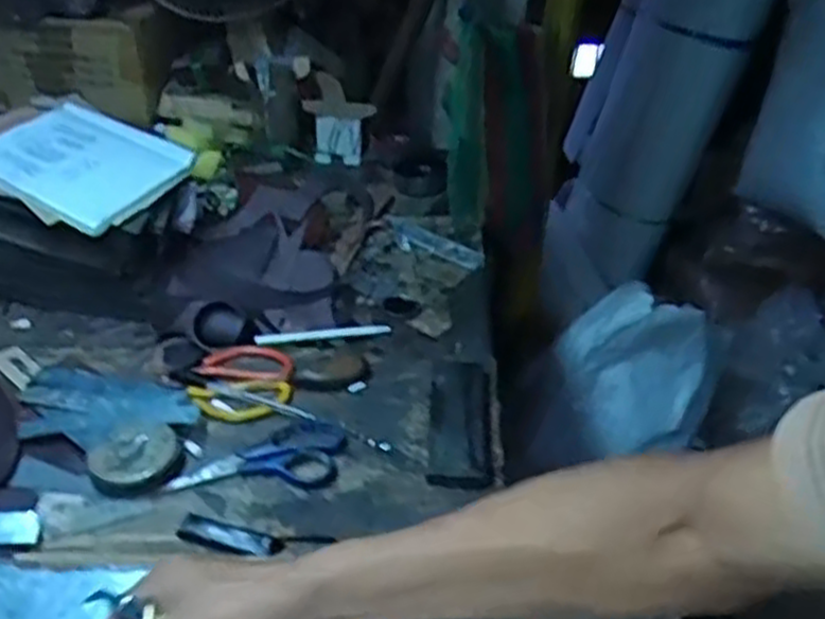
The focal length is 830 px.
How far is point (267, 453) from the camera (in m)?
0.737
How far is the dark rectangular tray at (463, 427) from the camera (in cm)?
77.1
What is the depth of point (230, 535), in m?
0.681
